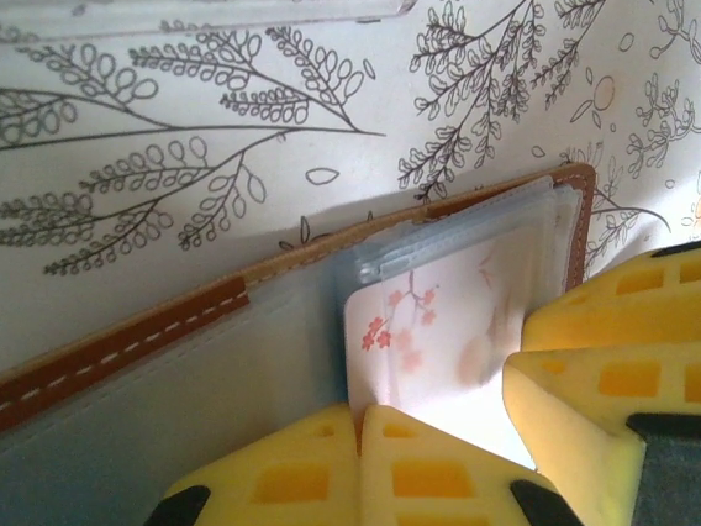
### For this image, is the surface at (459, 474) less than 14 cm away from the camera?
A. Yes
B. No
A.

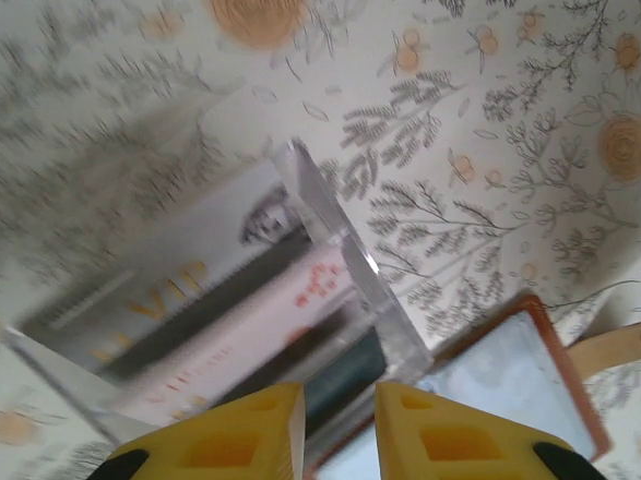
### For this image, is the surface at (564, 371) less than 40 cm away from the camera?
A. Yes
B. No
A.

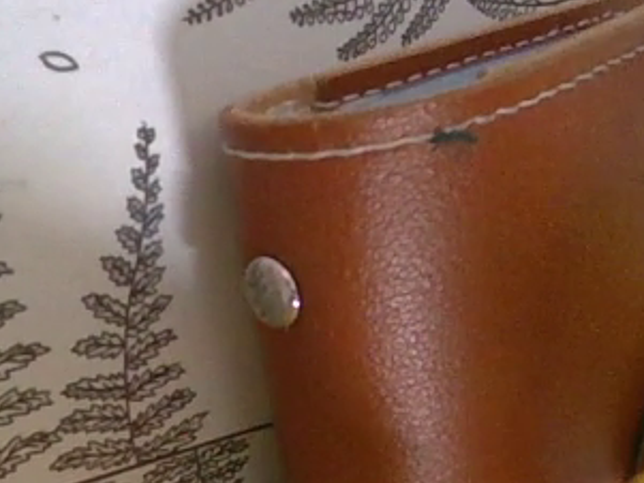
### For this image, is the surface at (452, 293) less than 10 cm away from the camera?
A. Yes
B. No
A.

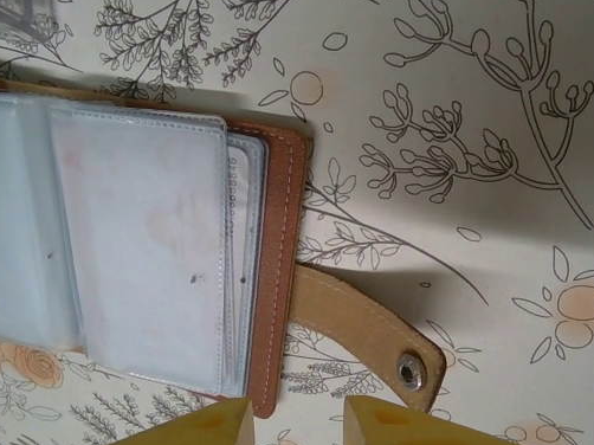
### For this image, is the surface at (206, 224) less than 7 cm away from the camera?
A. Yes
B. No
B.

